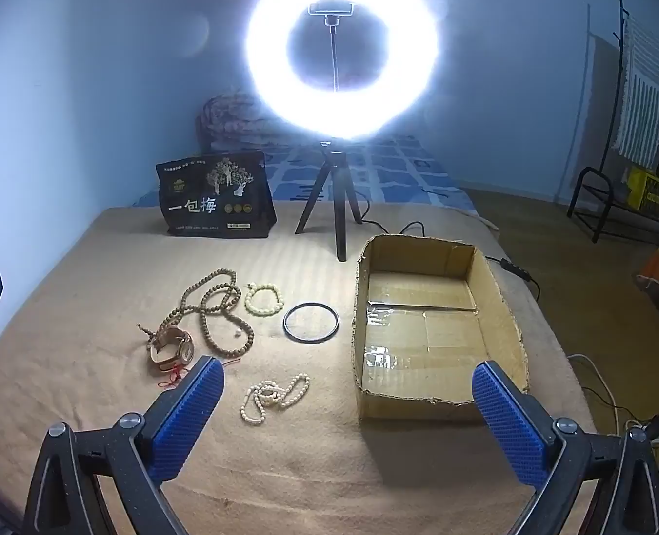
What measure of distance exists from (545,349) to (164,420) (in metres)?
0.446

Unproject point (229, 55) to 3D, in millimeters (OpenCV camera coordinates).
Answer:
(-543, -1118, 1229)

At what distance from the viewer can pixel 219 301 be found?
0.417 meters

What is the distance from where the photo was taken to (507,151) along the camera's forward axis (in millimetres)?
1566

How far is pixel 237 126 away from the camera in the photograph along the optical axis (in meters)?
1.126

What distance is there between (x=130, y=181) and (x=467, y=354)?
0.984 meters

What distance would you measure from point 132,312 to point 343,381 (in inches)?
13.17

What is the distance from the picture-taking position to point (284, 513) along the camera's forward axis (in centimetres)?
19.4

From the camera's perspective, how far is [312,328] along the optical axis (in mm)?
375

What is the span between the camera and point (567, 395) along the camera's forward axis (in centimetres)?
26.6

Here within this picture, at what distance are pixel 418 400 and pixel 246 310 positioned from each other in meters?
0.267

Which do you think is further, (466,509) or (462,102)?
(462,102)

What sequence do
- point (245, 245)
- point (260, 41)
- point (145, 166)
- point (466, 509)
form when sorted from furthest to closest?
point (145, 166) > point (245, 245) > point (260, 41) > point (466, 509)

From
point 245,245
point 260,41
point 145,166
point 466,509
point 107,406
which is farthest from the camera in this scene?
point 145,166

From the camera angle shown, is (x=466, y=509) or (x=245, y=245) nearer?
(x=466, y=509)

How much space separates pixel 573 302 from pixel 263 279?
3.698ft

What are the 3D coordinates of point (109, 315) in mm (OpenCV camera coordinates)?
(-355, 74, 381)

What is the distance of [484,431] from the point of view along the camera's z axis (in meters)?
0.249

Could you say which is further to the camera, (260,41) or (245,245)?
(245,245)

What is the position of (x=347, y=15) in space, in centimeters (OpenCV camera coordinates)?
(1.9, -35.5, 31.0)

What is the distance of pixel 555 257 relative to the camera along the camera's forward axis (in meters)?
1.113

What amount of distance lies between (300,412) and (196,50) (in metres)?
1.375

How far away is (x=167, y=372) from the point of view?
1.016ft
